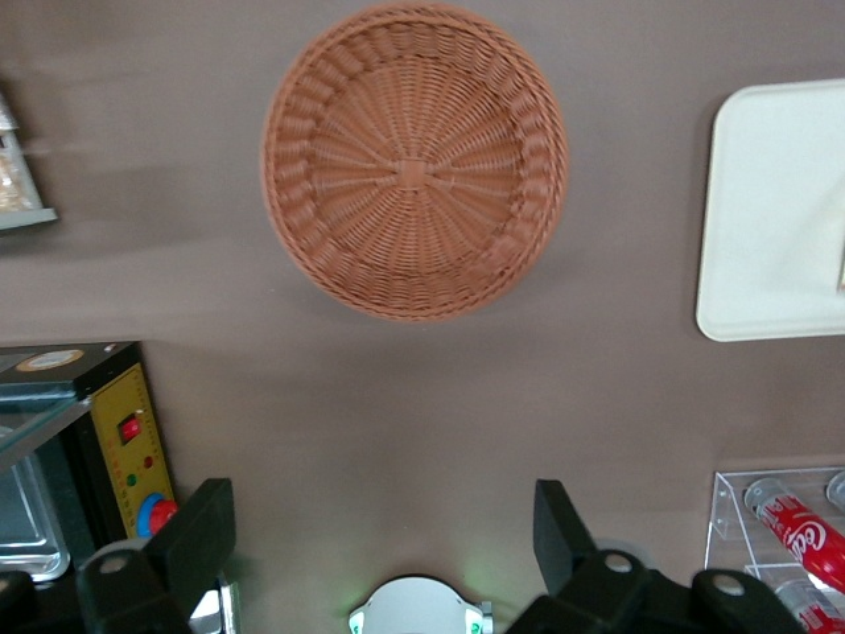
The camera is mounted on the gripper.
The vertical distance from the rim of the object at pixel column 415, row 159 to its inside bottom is 4.7 centimeters.
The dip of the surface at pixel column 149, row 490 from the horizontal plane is 87 deg.
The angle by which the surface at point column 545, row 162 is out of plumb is 31 deg.
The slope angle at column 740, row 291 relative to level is 1 deg.
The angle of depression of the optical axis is 72 deg.
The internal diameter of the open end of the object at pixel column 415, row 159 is 27.5 centimeters.
